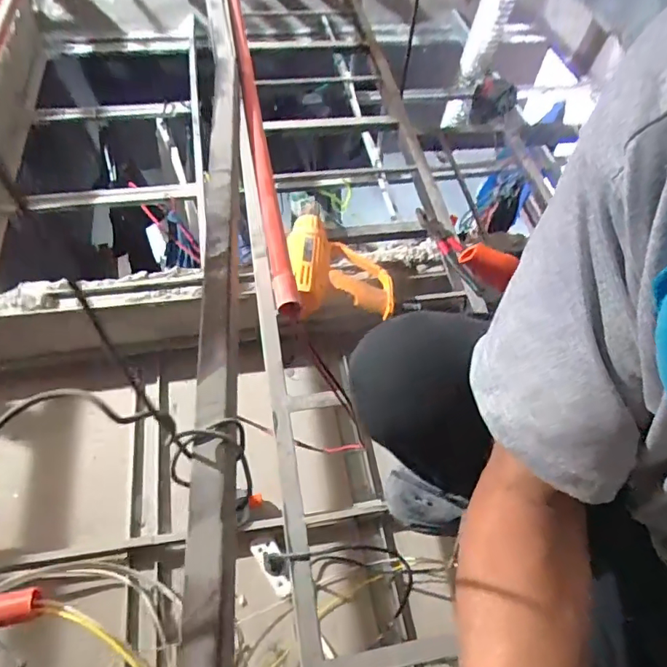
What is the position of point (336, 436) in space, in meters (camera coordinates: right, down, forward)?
(0.005, 0.162, 0.788)

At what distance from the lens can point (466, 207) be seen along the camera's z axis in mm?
1704

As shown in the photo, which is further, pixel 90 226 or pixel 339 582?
pixel 90 226

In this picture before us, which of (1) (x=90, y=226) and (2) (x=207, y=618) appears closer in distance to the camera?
(2) (x=207, y=618)

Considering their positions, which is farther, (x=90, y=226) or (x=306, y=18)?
(x=90, y=226)

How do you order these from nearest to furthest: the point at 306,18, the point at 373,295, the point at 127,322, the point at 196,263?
the point at 373,295
the point at 127,322
the point at 196,263
the point at 306,18

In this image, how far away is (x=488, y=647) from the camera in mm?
268

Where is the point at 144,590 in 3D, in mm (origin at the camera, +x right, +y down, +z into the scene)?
(-328, 447, 869)

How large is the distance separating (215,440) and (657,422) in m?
0.27

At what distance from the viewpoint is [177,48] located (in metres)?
2.18

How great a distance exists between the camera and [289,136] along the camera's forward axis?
127.6cm

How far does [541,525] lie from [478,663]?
0.09 m

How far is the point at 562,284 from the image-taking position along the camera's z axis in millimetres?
256

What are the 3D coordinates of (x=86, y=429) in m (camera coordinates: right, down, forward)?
(-0.547, 0.213, 1.107)

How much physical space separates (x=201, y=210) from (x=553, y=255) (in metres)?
1.37

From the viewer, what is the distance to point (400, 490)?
677 mm

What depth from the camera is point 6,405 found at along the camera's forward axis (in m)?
1.07

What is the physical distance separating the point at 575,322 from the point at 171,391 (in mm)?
994

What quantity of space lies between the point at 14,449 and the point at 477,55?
2132 mm

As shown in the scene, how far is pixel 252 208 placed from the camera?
0.91 meters

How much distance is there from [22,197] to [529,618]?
159.6cm

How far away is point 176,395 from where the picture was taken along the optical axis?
1.10 metres

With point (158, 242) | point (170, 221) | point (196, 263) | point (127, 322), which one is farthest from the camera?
point (158, 242)
